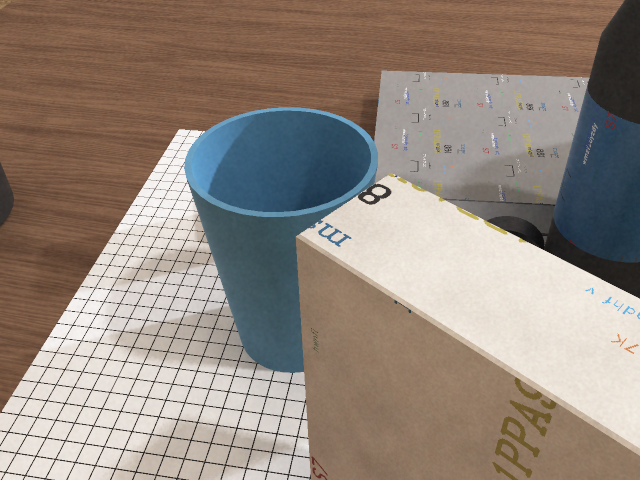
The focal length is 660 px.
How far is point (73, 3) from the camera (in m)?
0.700
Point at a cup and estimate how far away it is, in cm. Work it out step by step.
Position in the image: (273, 179)
Opposite edges: (229, 305), (303, 108)
Size in the image = sqrt((303 - 229)^2 + (305 - 108)^2) = 210 px
Physical size ≈ 9.8 cm
Depth = focal length * physical size / size in the image = 660 * 9.8 / 210 = 30.8 cm
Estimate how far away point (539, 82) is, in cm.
49.6
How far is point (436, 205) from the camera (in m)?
0.174
